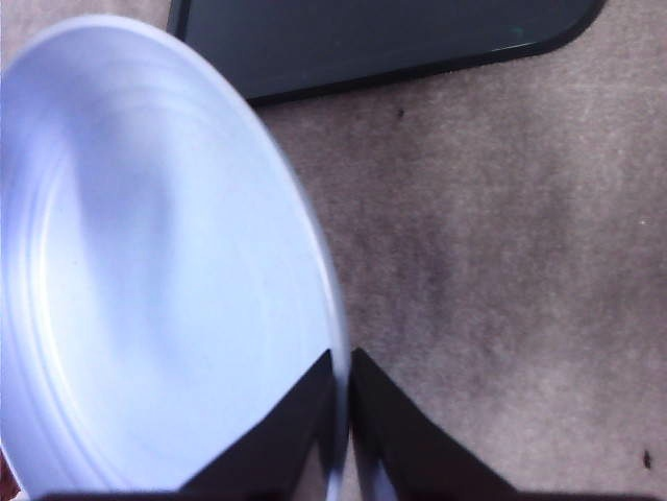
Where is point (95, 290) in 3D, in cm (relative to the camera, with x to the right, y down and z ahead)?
(-10.4, 1.7, 19.9)

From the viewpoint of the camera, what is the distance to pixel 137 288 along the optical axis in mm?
186

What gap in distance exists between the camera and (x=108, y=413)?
19.6cm

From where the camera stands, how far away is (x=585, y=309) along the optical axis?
168 mm

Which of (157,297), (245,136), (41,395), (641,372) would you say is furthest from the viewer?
(41,395)

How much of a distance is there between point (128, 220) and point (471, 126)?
0.145 m

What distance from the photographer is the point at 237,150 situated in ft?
0.458

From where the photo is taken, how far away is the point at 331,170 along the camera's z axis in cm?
23.8

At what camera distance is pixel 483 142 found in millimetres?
198

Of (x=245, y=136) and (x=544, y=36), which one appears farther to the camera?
(x=544, y=36)

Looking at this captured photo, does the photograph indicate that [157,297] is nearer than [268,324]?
No

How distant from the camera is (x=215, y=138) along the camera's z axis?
144 millimetres

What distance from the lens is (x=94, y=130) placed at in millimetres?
174

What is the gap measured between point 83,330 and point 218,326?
0.081 metres

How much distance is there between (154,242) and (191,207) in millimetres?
27

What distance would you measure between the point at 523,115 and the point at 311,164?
0.106 m

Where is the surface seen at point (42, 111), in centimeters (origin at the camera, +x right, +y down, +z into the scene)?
(-11.0, -5.1, 17.4)

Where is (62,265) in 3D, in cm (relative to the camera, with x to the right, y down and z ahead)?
(-12.1, 0.7, 20.5)

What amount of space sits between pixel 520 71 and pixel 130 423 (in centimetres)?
21.3

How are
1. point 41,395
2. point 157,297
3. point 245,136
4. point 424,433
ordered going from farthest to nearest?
1. point 41,395
2. point 157,297
3. point 245,136
4. point 424,433

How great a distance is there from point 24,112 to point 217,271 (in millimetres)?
97

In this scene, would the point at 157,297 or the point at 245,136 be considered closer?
the point at 245,136

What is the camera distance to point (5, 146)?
0.186 metres
